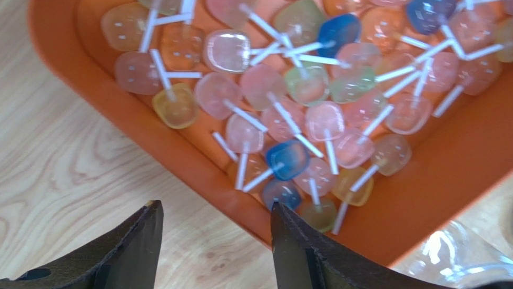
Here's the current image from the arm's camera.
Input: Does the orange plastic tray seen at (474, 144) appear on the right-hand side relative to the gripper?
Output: Yes.
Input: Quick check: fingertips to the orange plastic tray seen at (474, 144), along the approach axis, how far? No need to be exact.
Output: The forward distance from the fingertips along the tool axis to the orange plastic tray seen at (474, 144) is 3 centimetres.
